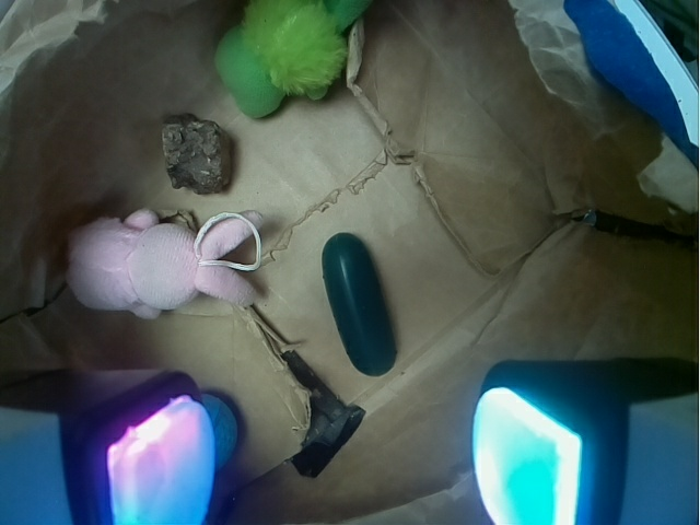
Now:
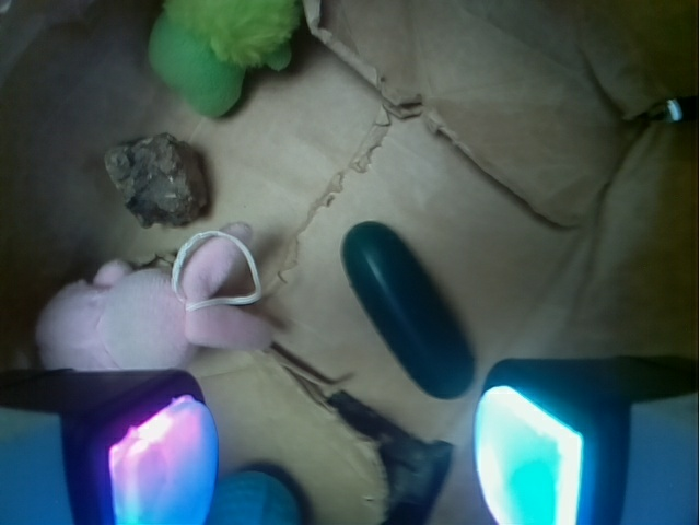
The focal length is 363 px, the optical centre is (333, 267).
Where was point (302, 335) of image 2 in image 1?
[275, 302]
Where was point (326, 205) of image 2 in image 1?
[321, 210]
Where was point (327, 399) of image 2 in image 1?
[281, 354]
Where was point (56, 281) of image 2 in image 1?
[87, 209]
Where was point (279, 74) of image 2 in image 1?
[312, 101]
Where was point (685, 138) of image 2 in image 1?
[592, 239]
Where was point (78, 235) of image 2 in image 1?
[115, 177]
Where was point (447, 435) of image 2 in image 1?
[362, 403]
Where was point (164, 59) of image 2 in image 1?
[228, 65]
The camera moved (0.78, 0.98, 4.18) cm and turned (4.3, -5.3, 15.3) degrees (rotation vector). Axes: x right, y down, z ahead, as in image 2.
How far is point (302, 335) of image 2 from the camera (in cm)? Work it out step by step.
In image 1: (275, 302)
Lens distortion: small
Without the rotation = (275, 302) rotated by (-4.3, 5.3, -15.3) degrees = (323, 339)
Disparity in x = 323 - 302 = 21 px
Pixels from centre = 323 - 333 = -10 px
Depth = (focal length × move right - pixels from centre × move ahead) / disparity = (363 × 0.78 - (-10) × 4.18) / 21 = (283.14 - (-41.8)) / 21 = 324.94 / 21 = 15.5 cm
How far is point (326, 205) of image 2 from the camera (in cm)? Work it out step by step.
In image 1: (321, 210)
Lens distortion: small
Without the rotation = (321, 210) rotated by (-4.3, 5.3, -15.3) degrees = (343, 238)
Disparity in y = 238 - 205 = 33 px
Pixels from centre = 238 - 267 = -29 px
Depth = (focal length × move down - pixels from centre × move ahead) / disparity = (363 × 0.98 - (-29) × 4.18) / 33 = (355.74 - (-121.22)) / 33 = 476.96 / 33 = 14.5 cm
